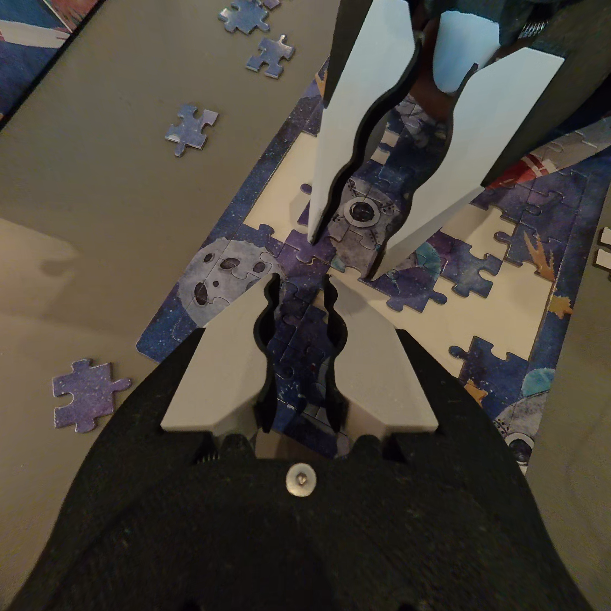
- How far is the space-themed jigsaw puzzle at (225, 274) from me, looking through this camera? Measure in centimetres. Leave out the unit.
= 15.6
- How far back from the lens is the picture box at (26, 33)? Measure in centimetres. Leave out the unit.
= 17.5
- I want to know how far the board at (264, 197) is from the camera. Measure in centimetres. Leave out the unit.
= 16.8
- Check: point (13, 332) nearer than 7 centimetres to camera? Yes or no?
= no
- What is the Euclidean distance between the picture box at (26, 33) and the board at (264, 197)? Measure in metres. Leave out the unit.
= 0.200
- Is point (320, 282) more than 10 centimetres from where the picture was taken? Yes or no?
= yes
